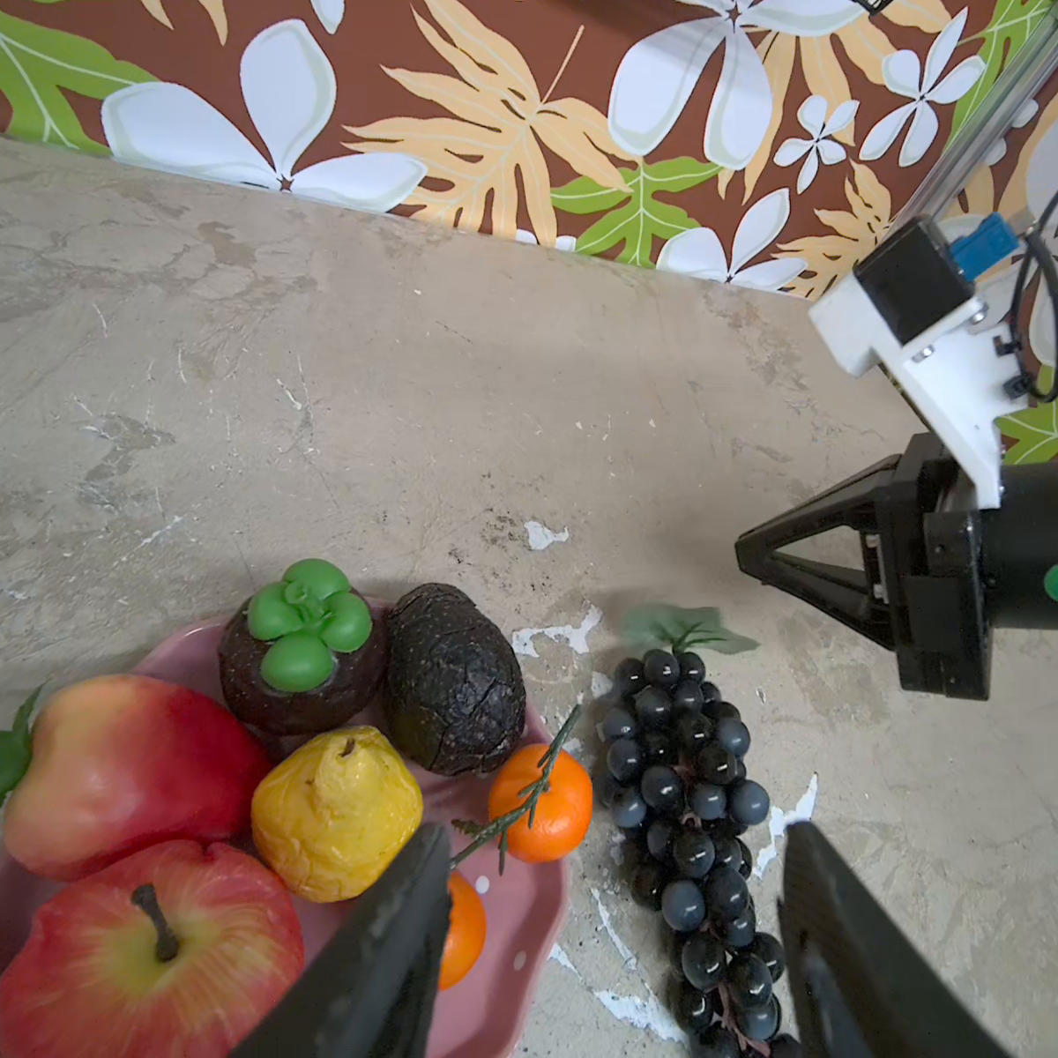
Determine the physical width of the avocado at (x=453, y=670). Measure in centimetres. Format: JSON
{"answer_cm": 5.4}
So how far is the avocado at (x=453, y=670) from the green-topped mangosteen at (x=300, y=644)? Measure in centimetres. Format: JSON
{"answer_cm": 5.6}
